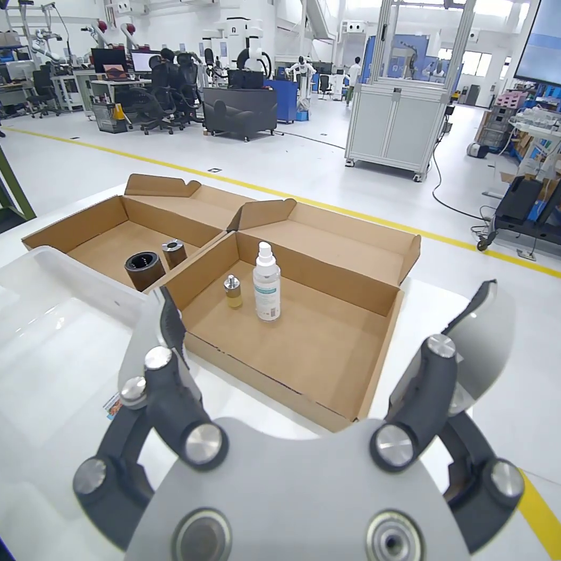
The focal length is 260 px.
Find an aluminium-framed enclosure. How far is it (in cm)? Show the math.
Position in the image: (398, 121)
Endpoints: (370, 70), (451, 95)
Size in pixels = √((451 − 370)² + (95 − 70)²) = 85 px
Real size ≈ 73.5 cm
Distance = focal length × real size ÷ size in pixels = 260 × 73.5 ÷ 85 = 224.8 cm
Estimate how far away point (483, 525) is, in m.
0.05
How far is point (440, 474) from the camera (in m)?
0.26
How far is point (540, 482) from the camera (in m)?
0.67
